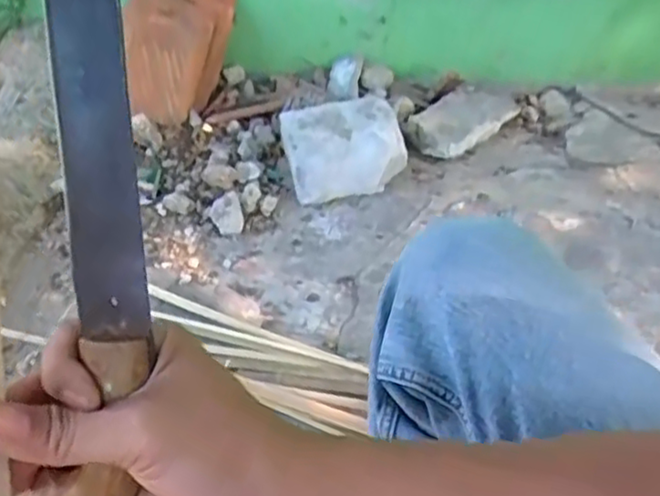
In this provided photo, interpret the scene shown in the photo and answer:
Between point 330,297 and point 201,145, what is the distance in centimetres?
51.8

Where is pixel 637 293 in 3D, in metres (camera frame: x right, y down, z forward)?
(0.479, 0.070, 1.069)

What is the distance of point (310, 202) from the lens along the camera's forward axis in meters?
1.352

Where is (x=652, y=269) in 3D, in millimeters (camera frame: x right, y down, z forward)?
(521, 35, 1111)

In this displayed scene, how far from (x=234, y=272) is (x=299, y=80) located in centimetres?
64.3

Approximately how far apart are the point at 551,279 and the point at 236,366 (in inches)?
25.42

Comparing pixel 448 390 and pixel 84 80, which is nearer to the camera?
pixel 84 80

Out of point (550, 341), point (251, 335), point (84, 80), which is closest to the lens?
point (84, 80)

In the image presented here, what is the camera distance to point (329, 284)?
1.170 metres

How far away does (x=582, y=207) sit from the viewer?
1.236 meters

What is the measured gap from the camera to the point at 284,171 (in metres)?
1.440

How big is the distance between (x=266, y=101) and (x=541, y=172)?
61.4 cm

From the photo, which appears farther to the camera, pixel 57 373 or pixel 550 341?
pixel 550 341

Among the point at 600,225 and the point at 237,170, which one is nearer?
the point at 600,225

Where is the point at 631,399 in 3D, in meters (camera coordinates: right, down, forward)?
(0.177, 0.089, 0.405)

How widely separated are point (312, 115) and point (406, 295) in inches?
39.71

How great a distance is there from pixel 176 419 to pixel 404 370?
7.99 inches

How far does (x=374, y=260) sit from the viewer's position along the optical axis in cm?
119.5

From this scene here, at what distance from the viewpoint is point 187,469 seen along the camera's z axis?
26.1cm

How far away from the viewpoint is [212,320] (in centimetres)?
108.9

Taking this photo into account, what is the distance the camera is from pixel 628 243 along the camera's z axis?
3.772 ft

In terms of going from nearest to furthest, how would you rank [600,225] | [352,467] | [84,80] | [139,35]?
[84,80], [352,467], [600,225], [139,35]

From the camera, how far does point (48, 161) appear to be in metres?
1.420
